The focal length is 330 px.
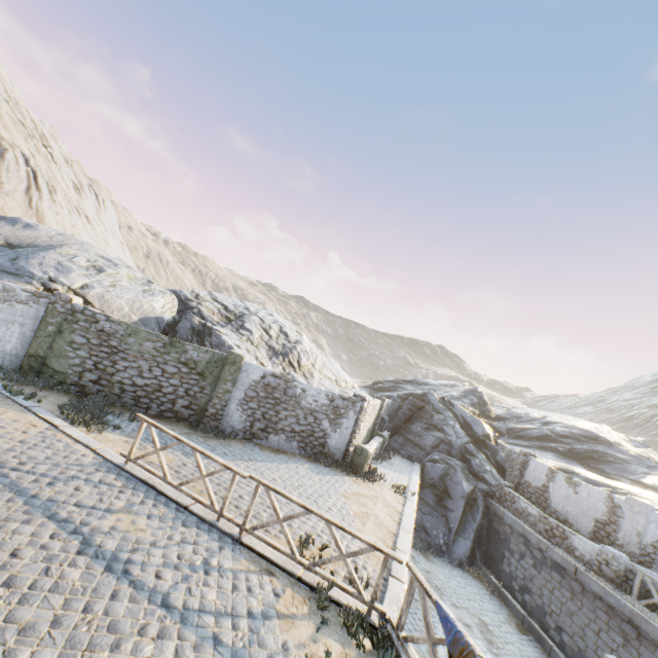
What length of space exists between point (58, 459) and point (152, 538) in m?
3.33

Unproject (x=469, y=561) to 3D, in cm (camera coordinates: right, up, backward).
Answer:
(719, -1193, -1686)

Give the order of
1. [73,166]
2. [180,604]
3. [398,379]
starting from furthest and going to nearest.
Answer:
[73,166], [398,379], [180,604]

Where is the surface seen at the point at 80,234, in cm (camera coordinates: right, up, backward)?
(-2974, 1127, -3941)

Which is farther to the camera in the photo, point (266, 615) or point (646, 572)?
point (646, 572)

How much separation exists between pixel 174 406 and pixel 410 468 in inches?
530

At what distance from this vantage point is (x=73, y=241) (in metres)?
18.0

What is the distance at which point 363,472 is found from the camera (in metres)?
14.2

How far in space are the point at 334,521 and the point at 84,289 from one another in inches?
524

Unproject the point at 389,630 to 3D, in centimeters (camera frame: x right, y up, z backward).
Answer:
(104, -521, -568)

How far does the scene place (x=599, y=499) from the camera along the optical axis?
14125 millimetres

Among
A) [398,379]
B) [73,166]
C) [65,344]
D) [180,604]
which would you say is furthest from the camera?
[73,166]

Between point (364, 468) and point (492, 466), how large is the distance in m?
11.3

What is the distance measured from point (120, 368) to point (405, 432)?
713 inches

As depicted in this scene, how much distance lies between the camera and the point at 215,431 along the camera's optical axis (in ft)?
41.8

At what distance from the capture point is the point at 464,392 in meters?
29.3

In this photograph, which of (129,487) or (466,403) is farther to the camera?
(466,403)

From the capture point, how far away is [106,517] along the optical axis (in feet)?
20.2

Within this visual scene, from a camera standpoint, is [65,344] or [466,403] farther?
[466,403]

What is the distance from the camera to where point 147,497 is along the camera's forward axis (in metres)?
7.23

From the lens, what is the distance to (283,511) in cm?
874

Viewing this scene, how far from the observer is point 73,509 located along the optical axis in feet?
19.9

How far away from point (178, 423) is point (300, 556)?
25.6 ft
